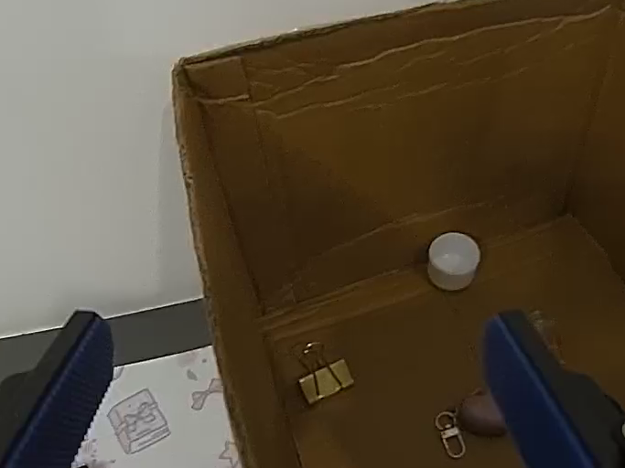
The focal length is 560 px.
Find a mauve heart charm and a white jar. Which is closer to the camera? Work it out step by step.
Mauve heart charm: pixel (479, 416), depth ≈ 30.3 cm
White jar: pixel (454, 260), depth ≈ 37.5 cm
Comparison: 30.3 < 37.5
Closer: mauve heart charm
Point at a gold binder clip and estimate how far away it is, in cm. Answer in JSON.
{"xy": [325, 377], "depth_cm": 34.4}
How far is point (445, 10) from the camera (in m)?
0.278
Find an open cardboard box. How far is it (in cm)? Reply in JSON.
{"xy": [605, 129], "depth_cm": 35.0}
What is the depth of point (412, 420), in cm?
32.2
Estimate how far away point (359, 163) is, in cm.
33.2
